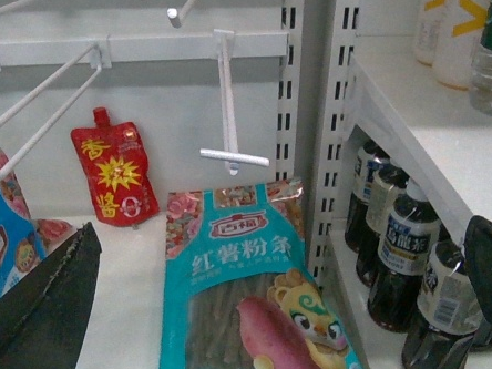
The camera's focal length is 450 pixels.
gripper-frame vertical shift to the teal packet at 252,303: down by 31 cm
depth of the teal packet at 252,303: 46 cm
